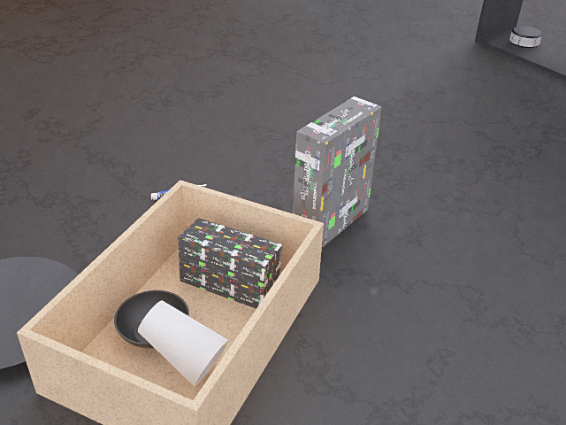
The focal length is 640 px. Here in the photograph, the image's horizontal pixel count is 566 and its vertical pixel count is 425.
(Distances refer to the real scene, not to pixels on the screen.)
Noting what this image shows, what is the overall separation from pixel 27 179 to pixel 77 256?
278 mm

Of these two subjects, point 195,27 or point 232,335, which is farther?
point 195,27

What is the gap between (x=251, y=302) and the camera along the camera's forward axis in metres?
0.988

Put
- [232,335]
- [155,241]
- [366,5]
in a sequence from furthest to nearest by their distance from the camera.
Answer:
[366,5] → [155,241] → [232,335]

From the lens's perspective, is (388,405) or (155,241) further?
(155,241)

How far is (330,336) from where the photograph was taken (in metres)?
0.958

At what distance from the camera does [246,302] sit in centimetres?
99.3

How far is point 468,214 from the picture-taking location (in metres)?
1.213

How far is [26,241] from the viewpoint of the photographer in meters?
1.114

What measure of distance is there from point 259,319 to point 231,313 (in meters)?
0.171

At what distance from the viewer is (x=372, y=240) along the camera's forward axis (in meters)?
1.144

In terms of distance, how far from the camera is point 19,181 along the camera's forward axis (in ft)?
4.137

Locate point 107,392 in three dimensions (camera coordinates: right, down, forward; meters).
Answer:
(-0.214, 0.219, 0.773)

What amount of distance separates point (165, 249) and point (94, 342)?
202 mm

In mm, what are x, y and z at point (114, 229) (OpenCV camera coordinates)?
(-305, 31, 1147)

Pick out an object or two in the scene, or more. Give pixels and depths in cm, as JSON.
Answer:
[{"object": "cup", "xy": [182, 341], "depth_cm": 83.6}, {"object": "box", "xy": [228, 262], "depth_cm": 96.6}]

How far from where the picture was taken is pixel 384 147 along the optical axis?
55.21 inches

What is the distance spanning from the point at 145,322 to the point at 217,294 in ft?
0.599
